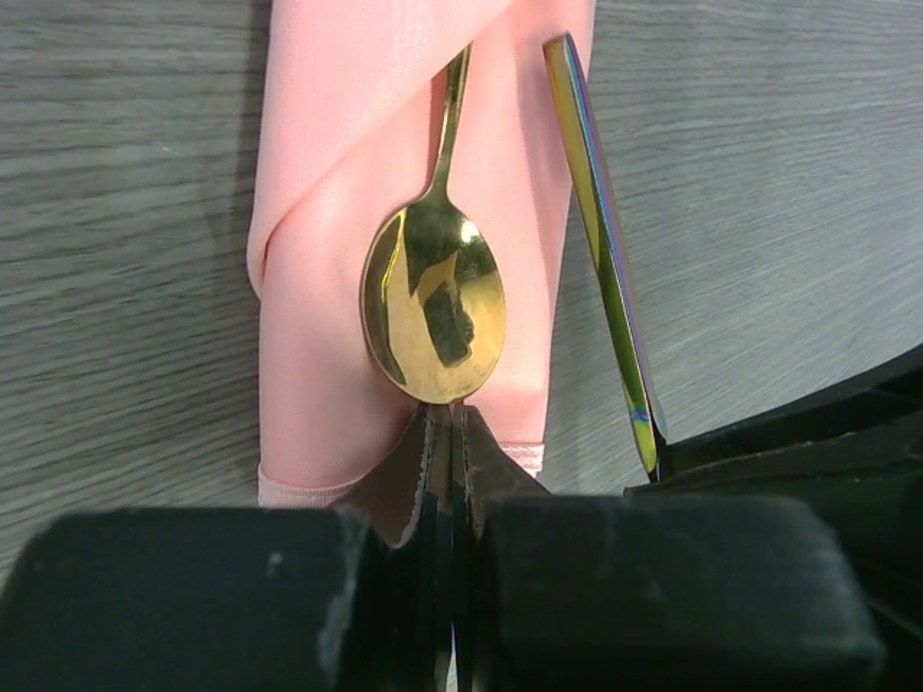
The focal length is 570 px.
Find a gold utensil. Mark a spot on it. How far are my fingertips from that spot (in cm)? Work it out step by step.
Where the fingertips would meet: pixel (450, 418), depth ≈ 14.9 cm
Gold utensil: pixel (563, 61), depth ≈ 13.1 cm
Ahead = object depth − fingertip depth = 13.1 − 14.9 = -1.8 cm
Right of the fingertips ≈ 2.7 cm
Down from the fingertips ≈ -8.5 cm
Distance = √(ahead² + right² + down²) = √((-1.8)² + 2.7² + (-8.5)²) = 9.1 cm
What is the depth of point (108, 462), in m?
0.111
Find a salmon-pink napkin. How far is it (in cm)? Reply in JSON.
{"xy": [354, 64], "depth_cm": 10.8}
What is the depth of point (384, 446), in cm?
12.9
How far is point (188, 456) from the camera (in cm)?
12.0
